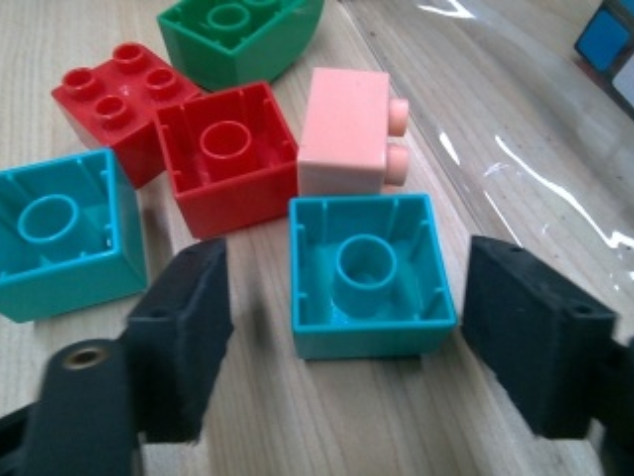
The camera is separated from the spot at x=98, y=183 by 10.9 cm.
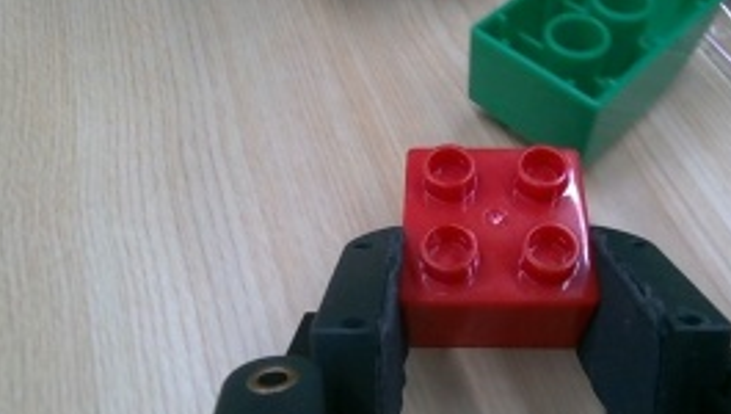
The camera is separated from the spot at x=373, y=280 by 7.9 cm.
